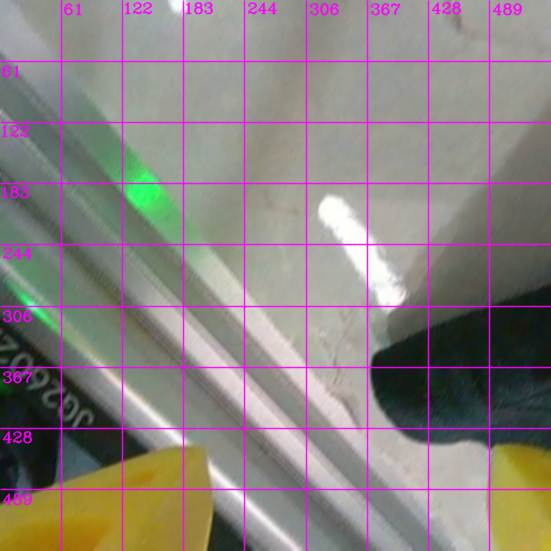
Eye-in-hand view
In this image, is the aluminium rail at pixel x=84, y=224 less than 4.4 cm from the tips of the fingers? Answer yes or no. No.
